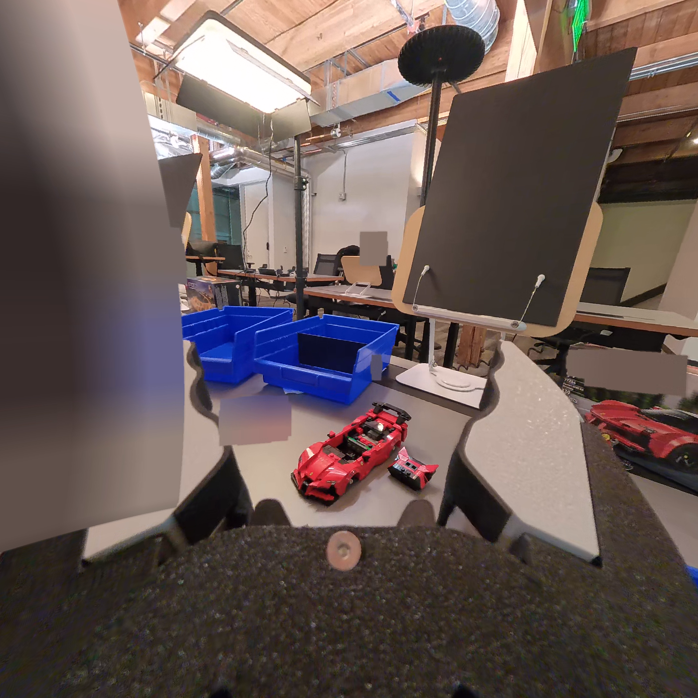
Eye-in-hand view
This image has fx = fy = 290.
### How far away does the spot at pixel (198, 253) sit from the point where this was shot, in m?
4.186

### How far away does the black board @ (506, 211) sit from the point where this was shot, in m?
0.535

### How far away does the spot at pixel (556, 303) sit from the point where this was shot, in m?
0.484

### How far away does the spot at pixel (282, 283) sit from the point where this was shot, in m?
2.733

